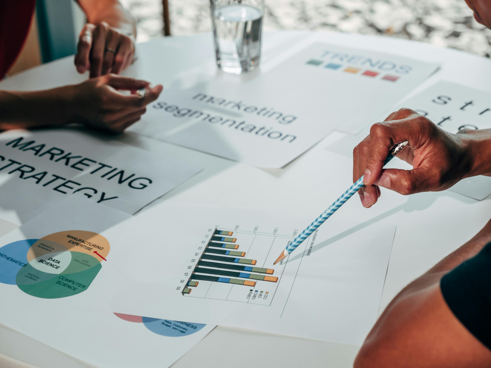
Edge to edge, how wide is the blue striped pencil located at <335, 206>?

0.6 cm

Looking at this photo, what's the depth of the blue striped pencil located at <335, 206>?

63.1 cm

